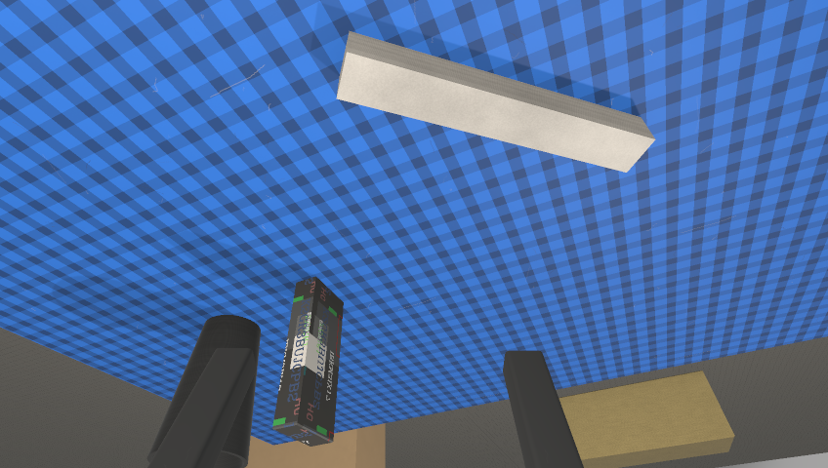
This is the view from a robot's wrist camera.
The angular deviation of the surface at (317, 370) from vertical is 0 degrees.
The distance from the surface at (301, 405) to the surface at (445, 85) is 20.6 centimetres.
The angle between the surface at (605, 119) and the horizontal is 90 degrees.
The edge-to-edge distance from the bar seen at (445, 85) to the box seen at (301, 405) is 16.6 centimetres.
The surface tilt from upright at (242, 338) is 5 degrees.
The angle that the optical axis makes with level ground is 42 degrees.
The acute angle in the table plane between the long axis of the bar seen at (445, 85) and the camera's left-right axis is 18 degrees.
